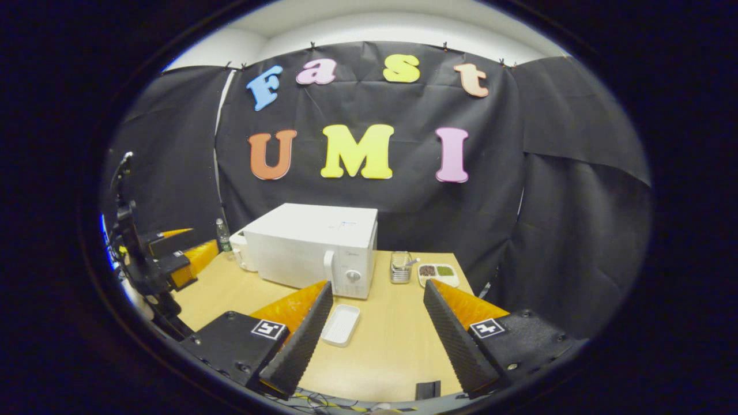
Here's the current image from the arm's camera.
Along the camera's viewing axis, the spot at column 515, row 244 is 82.5 cm out.
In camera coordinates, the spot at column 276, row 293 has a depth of 54.1 cm.
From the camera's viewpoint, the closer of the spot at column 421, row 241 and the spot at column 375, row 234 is the spot at column 375, row 234.
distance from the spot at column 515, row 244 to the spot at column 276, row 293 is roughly 121.9 cm
